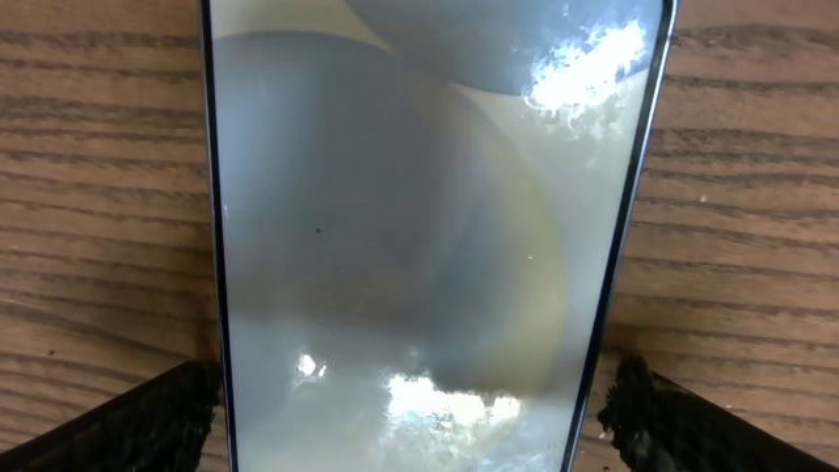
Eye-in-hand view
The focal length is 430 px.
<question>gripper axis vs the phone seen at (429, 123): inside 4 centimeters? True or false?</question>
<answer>false</answer>
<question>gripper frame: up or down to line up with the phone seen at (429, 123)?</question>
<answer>up</answer>
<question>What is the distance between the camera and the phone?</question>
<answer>7.7 centimeters</answer>
